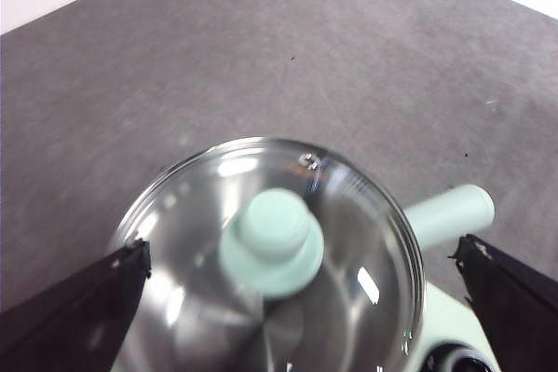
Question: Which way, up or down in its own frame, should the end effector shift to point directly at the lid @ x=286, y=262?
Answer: down

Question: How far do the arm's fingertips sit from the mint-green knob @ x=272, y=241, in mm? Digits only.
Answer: 60

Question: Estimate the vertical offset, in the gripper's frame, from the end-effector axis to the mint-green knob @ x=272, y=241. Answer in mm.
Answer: 29 down

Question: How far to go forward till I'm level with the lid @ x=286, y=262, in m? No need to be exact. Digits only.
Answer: 0.05

